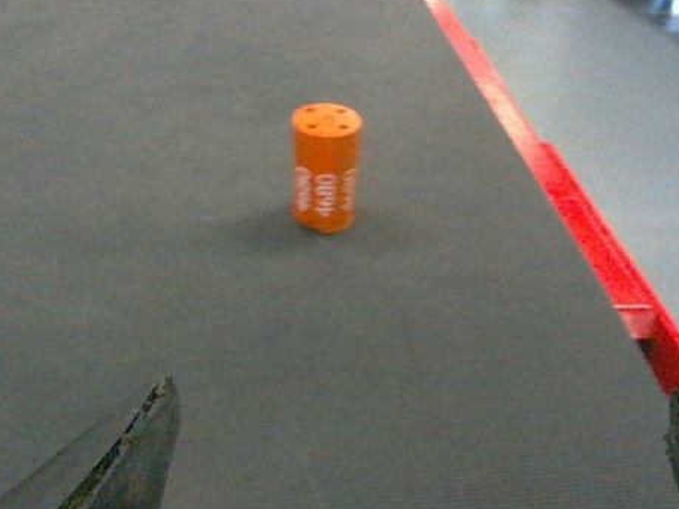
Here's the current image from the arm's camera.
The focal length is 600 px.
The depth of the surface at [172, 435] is 10.2 cm.
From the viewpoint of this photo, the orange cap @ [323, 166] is 39.9 cm away.
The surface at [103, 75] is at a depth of 62.6 cm.
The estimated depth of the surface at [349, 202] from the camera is 43.2 cm.
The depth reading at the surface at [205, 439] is 30.2 cm.
